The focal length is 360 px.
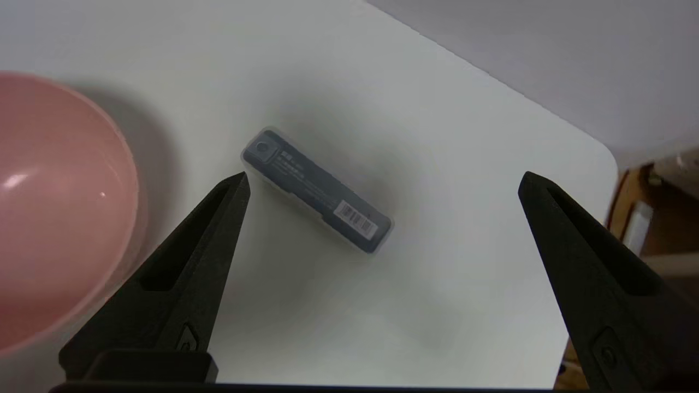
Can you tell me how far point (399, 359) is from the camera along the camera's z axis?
269 millimetres

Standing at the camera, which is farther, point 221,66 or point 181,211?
point 221,66

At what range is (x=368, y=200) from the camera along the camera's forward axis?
296mm

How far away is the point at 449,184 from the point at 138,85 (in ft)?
0.893

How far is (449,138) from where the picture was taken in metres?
0.328

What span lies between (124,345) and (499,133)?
34.5cm

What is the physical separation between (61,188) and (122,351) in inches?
9.98

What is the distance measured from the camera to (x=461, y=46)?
1.129 feet

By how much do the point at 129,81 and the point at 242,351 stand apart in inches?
9.02

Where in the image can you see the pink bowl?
(49,207)

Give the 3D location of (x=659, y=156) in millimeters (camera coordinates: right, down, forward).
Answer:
(300, -41, 343)

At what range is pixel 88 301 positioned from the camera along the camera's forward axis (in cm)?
17.4

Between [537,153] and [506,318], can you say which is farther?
[537,153]

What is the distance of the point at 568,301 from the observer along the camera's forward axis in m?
0.088

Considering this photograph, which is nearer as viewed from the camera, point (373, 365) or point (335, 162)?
point (373, 365)

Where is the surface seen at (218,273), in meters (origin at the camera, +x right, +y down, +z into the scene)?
(-0.035, 0.020, 0.092)

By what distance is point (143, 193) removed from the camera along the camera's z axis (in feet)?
0.733

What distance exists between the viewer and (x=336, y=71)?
0.322 metres
